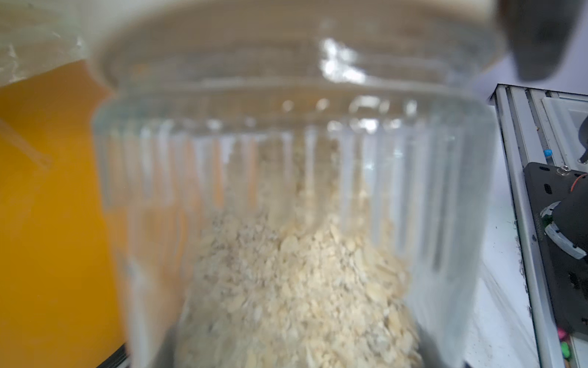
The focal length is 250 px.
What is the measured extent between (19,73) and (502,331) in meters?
0.335

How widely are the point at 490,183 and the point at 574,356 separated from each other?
0.174m

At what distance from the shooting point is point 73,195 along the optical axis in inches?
5.66

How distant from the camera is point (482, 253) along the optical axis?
0.805ft

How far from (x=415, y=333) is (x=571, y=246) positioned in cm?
28.2

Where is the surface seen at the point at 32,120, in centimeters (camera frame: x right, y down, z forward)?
(-12.1, -2.8, 12.0)

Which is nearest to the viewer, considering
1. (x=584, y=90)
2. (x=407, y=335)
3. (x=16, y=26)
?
(x=407, y=335)

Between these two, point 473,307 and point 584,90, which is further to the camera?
point 584,90

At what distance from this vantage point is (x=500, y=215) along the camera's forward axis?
0.274m

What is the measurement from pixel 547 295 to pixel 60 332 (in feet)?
1.254

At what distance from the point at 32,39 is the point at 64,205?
0.079m

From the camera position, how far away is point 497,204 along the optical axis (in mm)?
284

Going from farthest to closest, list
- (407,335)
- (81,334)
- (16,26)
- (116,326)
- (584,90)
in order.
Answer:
1. (584,90)
2. (116,326)
3. (81,334)
4. (16,26)
5. (407,335)

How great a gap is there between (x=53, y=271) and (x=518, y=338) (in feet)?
1.087

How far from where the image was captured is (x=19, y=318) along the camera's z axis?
14.0cm

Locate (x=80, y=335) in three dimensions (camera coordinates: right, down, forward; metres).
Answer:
(-0.146, 0.097, 0.174)

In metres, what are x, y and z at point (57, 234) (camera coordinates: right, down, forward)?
(-0.130, 0.026, 0.140)

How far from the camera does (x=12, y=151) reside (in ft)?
0.378

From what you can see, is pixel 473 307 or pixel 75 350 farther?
pixel 473 307

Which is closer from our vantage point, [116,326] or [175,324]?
[175,324]

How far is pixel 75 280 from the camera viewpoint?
0.515 feet

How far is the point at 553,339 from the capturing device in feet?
0.639

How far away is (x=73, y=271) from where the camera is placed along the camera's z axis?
0.505 feet
